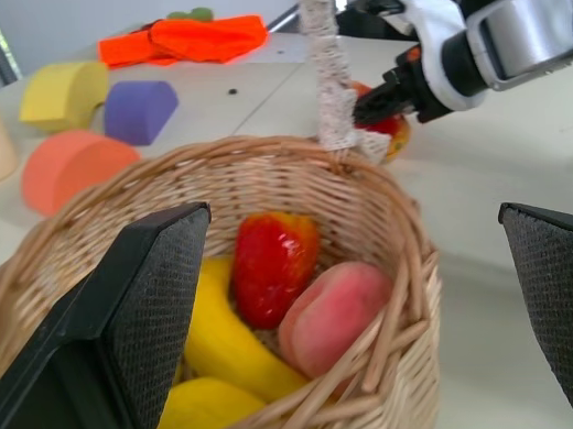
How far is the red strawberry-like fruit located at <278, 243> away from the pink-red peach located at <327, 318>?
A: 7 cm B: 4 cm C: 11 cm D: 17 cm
A
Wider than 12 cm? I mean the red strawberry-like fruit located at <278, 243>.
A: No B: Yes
A
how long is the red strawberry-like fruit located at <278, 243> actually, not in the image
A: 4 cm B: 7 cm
B
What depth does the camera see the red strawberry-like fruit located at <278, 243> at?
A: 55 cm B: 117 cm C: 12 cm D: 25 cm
D
